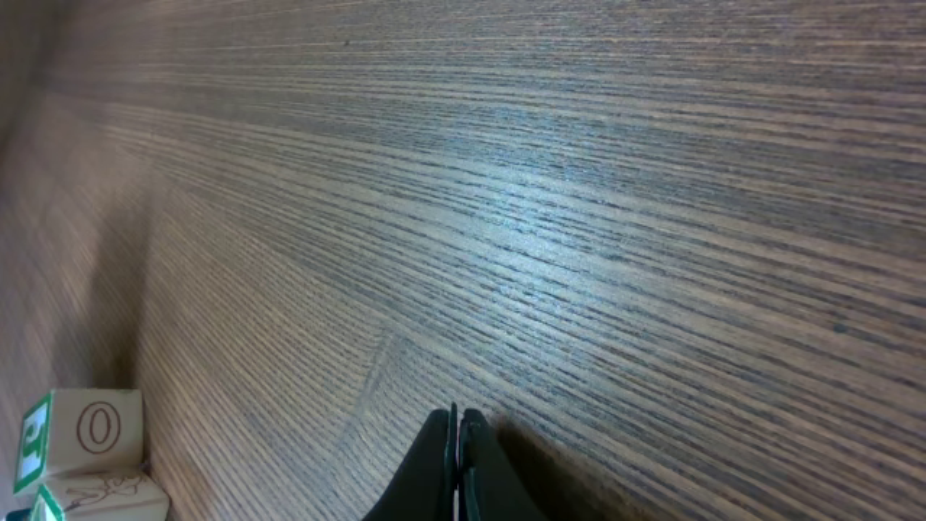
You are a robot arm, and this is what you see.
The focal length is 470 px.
What is the true 3D distance from the tree-marked cube near (113, 494) to the circle near (97, 421)?
a. 1.4 cm b. 2.9 cm
b
If you measured the circle near (97, 421) with a tape, what would you get along its longest side? Answer in centimetres.
1.9 cm.
In this picture, how far from the camera is the circle near (97, 421)?
a. 17.0 cm b. 24.8 cm
a
